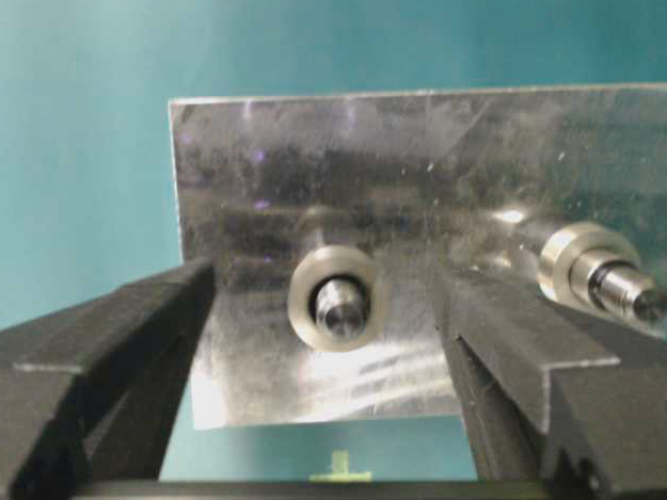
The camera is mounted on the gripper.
less depth (point (92, 75) vs the washer seen at (302, 294)): The washer seen at (302, 294).
the metal block seen at (417, 163) distance to camera: 20.3 centimeters.
distance between the metal block seen at (417, 163) and the washer seen at (302, 294): 5.4 centimeters.
point (181, 351) camera depth: 13.3 centimeters.
point (487, 352)-point (235, 155) closer to camera: Point (487, 352).
sensor-to-point (21, 131) distance: 21.9 centimeters.
Euclidean point (487, 352)–point (92, 75): 16.1 centimeters.
point (656, 420)-to-point (467, 387) depth gap: 4.9 centimeters.
